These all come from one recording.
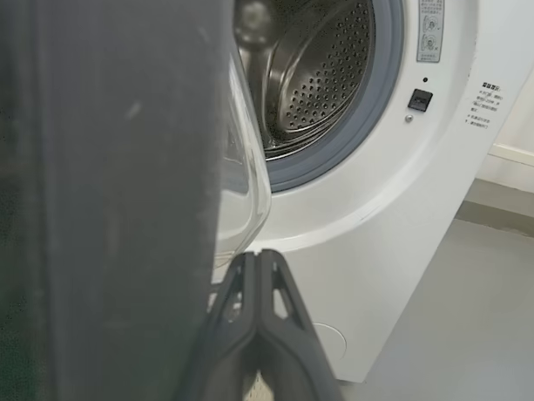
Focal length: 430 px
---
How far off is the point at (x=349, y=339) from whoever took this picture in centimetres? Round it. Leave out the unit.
62
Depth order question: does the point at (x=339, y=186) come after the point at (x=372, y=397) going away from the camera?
No.
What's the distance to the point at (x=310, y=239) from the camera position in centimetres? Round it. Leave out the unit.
53
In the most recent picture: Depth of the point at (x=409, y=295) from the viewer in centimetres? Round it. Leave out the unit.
58
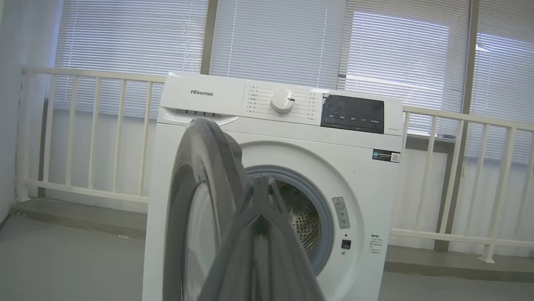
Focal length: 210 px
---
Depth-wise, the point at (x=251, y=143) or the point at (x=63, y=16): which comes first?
point at (x=251, y=143)
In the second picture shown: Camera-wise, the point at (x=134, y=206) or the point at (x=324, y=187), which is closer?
point at (x=324, y=187)
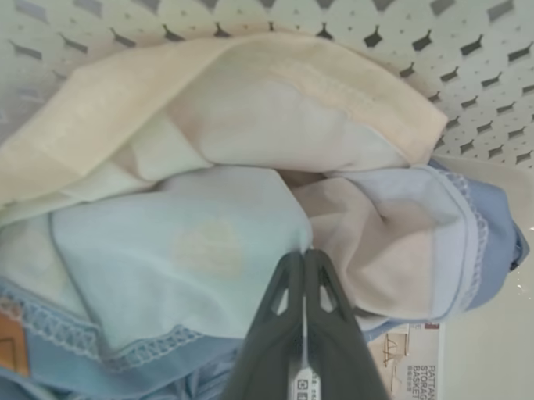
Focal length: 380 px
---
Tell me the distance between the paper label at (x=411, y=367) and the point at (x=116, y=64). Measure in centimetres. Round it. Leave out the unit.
16
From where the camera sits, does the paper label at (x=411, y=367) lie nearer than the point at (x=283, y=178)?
No.
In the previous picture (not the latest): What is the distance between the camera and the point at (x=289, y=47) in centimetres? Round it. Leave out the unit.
132
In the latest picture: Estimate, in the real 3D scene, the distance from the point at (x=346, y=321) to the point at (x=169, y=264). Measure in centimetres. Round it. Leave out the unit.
5
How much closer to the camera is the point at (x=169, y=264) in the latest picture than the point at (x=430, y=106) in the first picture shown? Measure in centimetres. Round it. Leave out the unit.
36
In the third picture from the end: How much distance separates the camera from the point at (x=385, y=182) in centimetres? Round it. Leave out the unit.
51
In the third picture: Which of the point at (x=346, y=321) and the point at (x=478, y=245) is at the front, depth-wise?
point at (x=346, y=321)
